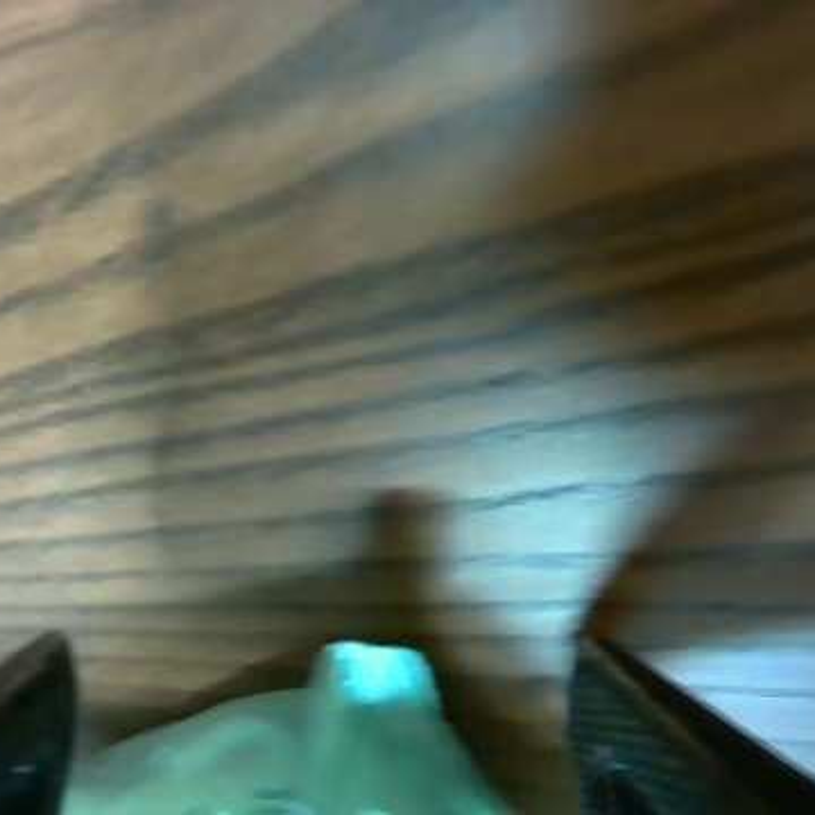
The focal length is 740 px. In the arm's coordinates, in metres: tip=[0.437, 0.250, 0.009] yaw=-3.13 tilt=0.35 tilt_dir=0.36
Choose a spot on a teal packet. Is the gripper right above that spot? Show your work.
Teal packet: at (331, 725)
Going straight down, the gripper lands at: (353, 592)
Error right in the image ~ 0.000 m
Error up in the image ~ -0.020 m
Image right, in the arm's axes = (cos(yaw), sin(yaw)) = (cos(-3.13), sin(-3.13)) = (-1.000, -0.012)
Image up, in the arm's axes = (-sin(yaw), cos(yaw)) = (0.012, -1.000)
Move = error right * image right + error up * image up = 0.000 * (-1.000, -0.012) + (-0.020) * (0.012, -1.000) = (0.000, 0.020) m
Goal = tip + move = (0.437, 0.250) + (0.000, 0.020) = (0.437, 0.270) m
Distance to move = sqrt(0.000**2 + 0.020**2) = 0.02000 m
Lined up (within 0.02 m)? 0.02000 >= 0.02, so no
